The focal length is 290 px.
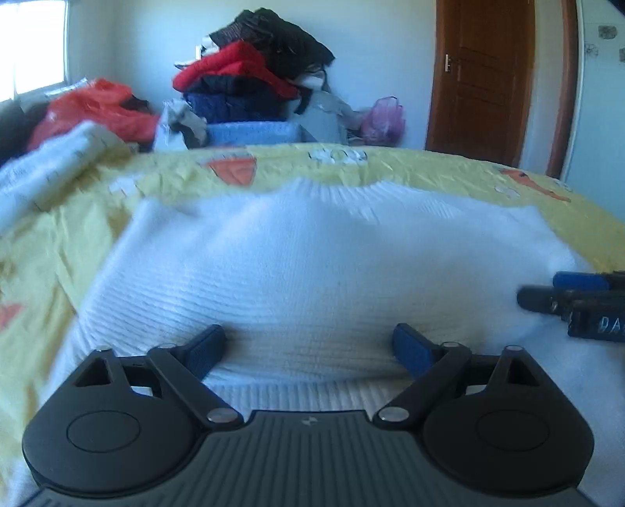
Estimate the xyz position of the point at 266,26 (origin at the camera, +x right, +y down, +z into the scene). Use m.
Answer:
(-0.234, -1.290, 1.228)

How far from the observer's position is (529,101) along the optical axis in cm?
152.9

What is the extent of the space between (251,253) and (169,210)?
11.8 cm

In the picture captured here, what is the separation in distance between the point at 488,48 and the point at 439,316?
234.9 cm

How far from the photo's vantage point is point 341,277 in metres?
0.172

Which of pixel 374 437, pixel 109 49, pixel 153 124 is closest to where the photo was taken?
pixel 374 437

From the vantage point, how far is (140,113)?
62.5 centimetres

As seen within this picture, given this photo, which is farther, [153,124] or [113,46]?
[113,46]

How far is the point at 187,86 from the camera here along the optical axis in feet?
4.299

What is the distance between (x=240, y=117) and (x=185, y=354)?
1390 millimetres

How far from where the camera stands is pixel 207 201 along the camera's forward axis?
11.21 inches

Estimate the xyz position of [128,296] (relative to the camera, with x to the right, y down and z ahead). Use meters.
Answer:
(-0.107, 0.023, 0.149)

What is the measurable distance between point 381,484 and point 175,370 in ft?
0.215

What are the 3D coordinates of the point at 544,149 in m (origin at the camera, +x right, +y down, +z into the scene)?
(1.811, -0.830, 1.561)

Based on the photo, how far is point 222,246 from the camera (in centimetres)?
18.4

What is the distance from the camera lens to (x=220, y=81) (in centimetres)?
118.6

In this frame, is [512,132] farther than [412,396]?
Yes

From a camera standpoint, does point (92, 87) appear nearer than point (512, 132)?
Yes

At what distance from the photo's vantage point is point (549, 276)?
0.587 ft

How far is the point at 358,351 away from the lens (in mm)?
137

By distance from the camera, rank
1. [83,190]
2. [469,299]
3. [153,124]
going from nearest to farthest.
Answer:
[469,299] → [83,190] → [153,124]

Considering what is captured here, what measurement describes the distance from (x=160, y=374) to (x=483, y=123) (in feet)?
7.894

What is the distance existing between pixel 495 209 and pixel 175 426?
366 mm
